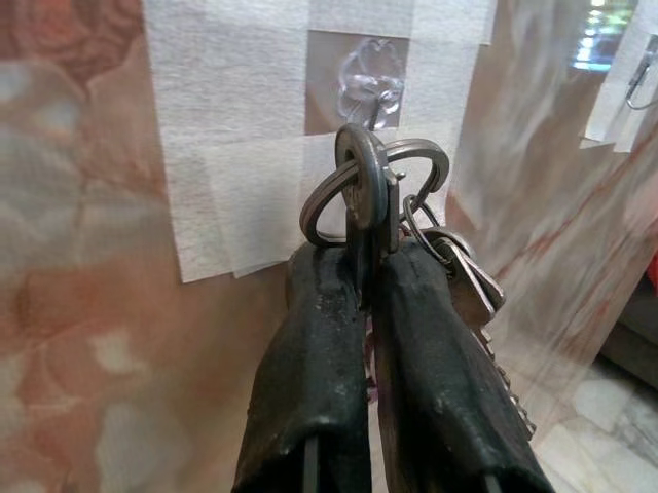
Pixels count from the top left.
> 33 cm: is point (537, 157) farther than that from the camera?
No
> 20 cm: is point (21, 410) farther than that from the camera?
No
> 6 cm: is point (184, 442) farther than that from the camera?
Yes
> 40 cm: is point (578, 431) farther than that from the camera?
Yes
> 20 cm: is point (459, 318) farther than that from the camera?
No
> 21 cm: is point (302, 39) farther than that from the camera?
No
